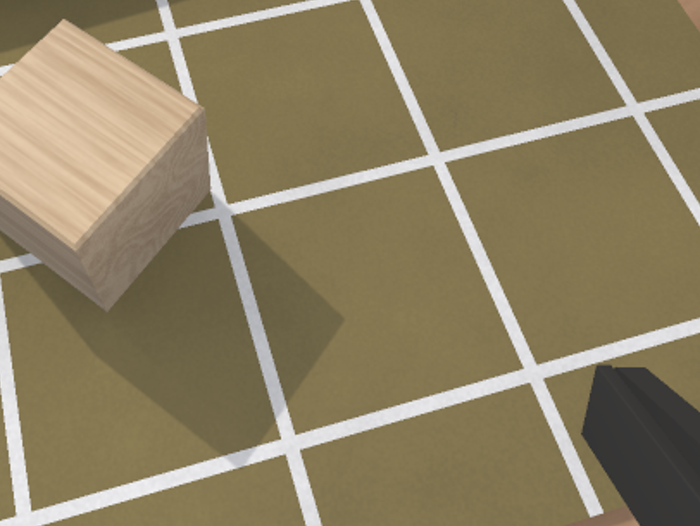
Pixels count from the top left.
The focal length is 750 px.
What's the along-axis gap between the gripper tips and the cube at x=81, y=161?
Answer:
Approximately 2.9 centimetres
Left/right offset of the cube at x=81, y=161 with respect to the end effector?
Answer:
Left by 1.2 centimetres
